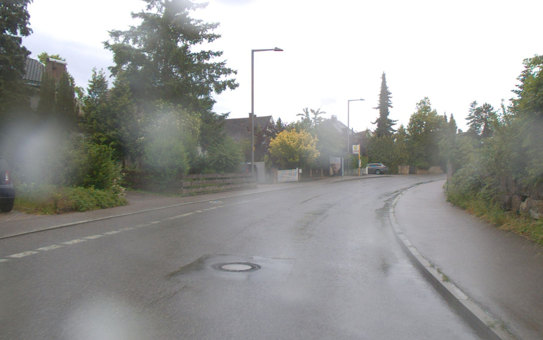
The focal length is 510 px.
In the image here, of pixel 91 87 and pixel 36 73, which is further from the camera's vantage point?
pixel 36 73

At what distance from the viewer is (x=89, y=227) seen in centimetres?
1152

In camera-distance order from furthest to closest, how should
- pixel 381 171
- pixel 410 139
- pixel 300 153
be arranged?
1. pixel 410 139
2. pixel 381 171
3. pixel 300 153

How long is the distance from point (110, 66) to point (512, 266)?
28041mm

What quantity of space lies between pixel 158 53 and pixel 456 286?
28301 millimetres

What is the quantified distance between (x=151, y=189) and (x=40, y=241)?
13294 mm

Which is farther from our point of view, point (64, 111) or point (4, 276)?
point (64, 111)

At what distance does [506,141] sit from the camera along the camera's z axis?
12198mm

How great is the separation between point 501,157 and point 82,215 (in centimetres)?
1080

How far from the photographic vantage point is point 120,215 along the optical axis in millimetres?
14177

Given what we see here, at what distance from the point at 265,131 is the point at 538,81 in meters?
48.9

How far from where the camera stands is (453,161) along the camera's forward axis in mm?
21243

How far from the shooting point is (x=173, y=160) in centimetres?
2213

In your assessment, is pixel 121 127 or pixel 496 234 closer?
pixel 496 234

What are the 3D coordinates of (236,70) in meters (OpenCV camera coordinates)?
(-2.17, -5.97, 32.18)

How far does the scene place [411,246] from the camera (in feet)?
31.7

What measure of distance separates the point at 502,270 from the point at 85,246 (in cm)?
684

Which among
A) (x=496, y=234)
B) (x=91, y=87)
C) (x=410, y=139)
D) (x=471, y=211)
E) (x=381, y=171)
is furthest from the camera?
(x=410, y=139)

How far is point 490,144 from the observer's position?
1276 cm

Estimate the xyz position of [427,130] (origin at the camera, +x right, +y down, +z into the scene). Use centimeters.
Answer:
(2397, -569, 7730)

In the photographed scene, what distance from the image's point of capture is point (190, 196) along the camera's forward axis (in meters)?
21.8

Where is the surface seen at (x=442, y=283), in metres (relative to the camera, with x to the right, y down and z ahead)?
(2.21, 1.40, 6.54)

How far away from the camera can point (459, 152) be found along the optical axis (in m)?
22.1
